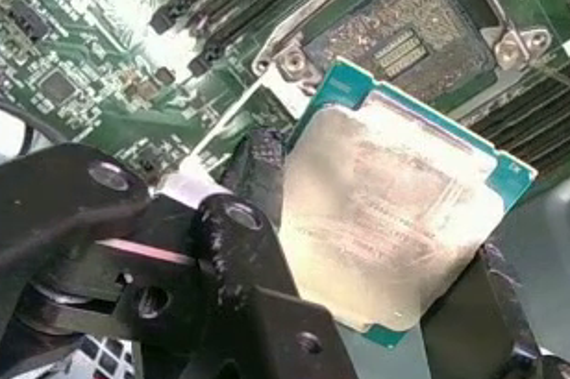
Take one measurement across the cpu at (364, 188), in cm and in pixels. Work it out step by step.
True size ≈ 4.4 cm
Edges: (294, 132), (463, 268)
Size in pixels = √((463 - 294)² + (268 - 132)²) = 217 px
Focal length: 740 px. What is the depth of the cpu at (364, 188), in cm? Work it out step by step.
Distance = focal length × true size / size in pixels = 740 × 4.4 / 217 = 15.0 cm
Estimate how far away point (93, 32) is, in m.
0.289
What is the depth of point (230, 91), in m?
0.302
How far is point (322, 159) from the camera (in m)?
0.137
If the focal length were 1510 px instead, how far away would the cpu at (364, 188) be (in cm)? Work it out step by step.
Distance = focal length × true size / size in pixels = 1510 × 4.4 / 217 = 30.6 cm
